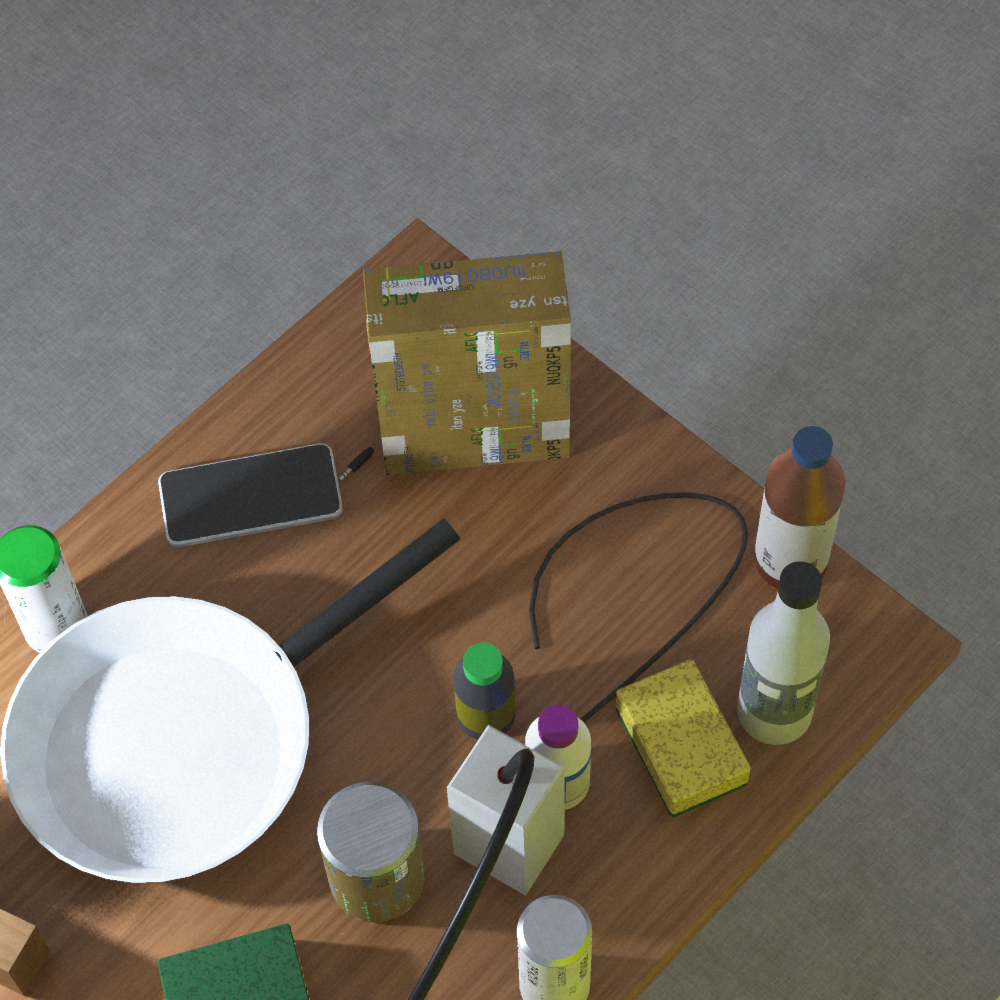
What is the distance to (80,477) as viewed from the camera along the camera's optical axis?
111.66 inches

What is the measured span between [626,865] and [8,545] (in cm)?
53.6

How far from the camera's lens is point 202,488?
1998 millimetres

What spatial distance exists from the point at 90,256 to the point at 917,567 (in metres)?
1.09

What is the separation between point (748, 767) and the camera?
1.84 m

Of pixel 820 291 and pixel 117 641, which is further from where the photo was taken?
pixel 820 291

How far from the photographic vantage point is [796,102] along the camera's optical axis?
3.08 metres

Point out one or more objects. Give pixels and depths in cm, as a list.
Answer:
- plug [358,462]: 200.7 cm

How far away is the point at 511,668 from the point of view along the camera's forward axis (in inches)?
72.56

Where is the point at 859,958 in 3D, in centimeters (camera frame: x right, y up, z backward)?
(38.2, -48.7, -253.6)

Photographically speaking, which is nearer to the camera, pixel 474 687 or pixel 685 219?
pixel 474 687

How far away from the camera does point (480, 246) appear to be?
298.3cm

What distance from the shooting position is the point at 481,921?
71.72 inches

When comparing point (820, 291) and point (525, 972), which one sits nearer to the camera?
point (525, 972)

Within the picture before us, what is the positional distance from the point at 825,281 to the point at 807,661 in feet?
4.14

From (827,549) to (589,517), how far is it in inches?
8.00

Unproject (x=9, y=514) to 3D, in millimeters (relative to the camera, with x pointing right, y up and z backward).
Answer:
(-579, -17, -2814)

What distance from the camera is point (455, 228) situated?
3.00 meters
